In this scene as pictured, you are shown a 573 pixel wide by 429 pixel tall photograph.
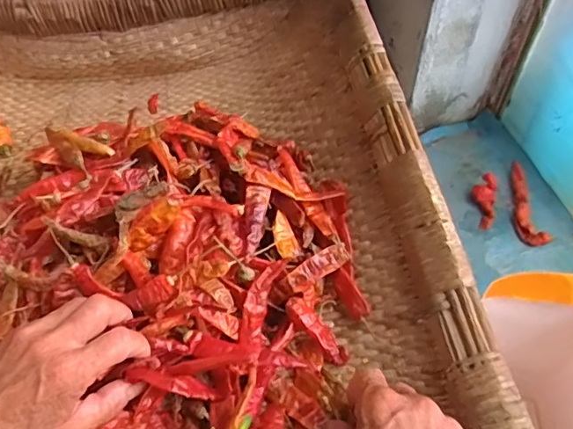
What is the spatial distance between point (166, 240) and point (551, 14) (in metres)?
0.796

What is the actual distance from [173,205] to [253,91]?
275 millimetres

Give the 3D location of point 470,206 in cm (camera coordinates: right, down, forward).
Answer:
(34.4, -1.6, 96.6)

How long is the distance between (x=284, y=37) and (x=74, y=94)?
0.270 m

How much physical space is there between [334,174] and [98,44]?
1.050ft

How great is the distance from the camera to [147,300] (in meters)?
0.360

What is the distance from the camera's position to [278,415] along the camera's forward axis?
0.347 meters

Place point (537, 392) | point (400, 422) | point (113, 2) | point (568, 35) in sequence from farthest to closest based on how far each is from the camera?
point (568, 35)
point (537, 392)
point (113, 2)
point (400, 422)

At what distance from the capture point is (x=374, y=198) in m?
0.439

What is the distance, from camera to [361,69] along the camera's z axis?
468 mm

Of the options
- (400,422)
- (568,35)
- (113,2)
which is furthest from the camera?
(568,35)

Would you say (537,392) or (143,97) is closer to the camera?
(143,97)

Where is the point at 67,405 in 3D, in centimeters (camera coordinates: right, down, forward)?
(-13.6, 11.9, 30.6)

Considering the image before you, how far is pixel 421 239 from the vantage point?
1.257 feet

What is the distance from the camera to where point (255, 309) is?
38.8 cm

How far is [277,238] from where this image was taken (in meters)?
0.424

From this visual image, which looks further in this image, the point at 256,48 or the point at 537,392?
the point at 537,392

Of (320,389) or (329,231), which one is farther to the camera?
(329,231)

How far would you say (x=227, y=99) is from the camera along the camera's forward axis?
595 millimetres

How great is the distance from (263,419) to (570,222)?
2.709 ft

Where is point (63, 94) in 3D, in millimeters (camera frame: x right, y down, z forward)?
(-276, -149, 611)

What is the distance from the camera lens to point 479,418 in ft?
1.061

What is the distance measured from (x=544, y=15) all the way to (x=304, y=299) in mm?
745
